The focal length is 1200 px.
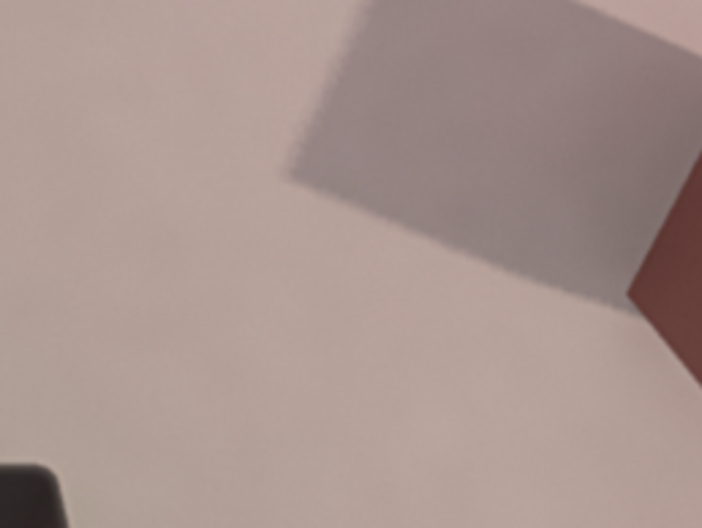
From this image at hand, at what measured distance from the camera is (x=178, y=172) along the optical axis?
0.13 meters

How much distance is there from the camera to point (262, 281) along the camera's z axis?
0.14m

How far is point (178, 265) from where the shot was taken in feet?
0.44

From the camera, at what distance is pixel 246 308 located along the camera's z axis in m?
0.14

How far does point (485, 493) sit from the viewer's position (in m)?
0.15

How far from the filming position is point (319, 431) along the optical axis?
14.2 cm

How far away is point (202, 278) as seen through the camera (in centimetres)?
13.5
